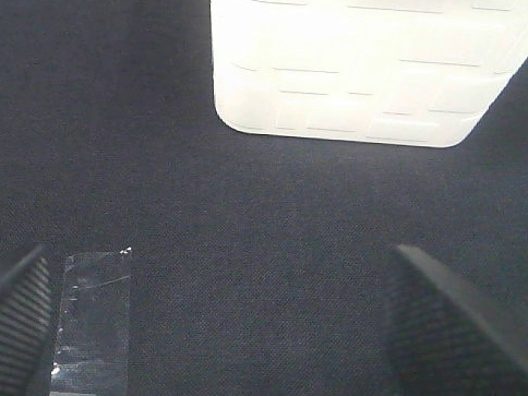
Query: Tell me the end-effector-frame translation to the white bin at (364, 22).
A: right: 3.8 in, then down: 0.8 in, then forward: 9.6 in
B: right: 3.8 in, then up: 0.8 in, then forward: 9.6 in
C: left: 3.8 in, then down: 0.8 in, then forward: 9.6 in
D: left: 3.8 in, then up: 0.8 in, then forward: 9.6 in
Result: B: right: 3.8 in, then up: 0.8 in, then forward: 9.6 in
